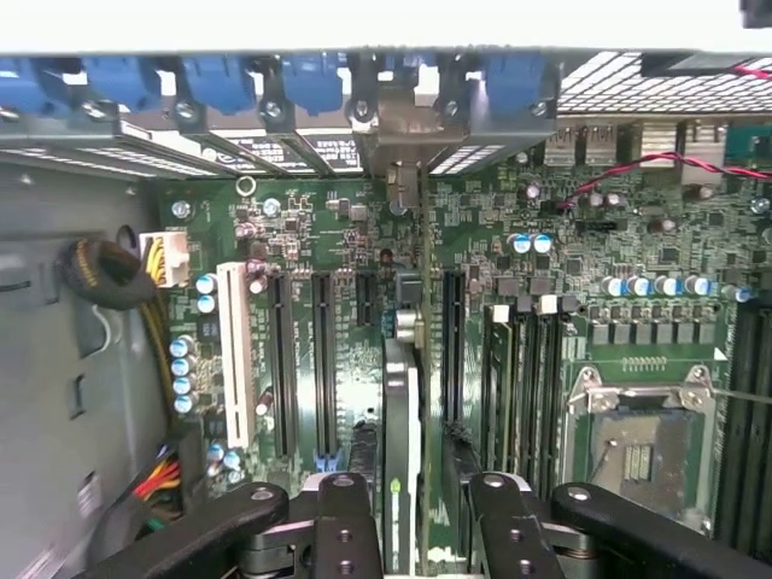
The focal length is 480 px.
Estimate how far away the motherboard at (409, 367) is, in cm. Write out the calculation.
Actual span ≈ 27.1 cm
Endpoints: (175, 386), (734, 343)
Span in pixels = sqrt((734 - 175)^2 + (386 - 343)^2) = 561 px
Depth = focal length * actual span / span in pixels = 480 * 27.1 / 561 = 23.2 cm
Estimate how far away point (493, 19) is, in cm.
6.7
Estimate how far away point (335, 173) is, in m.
0.21
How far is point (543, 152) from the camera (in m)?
0.21
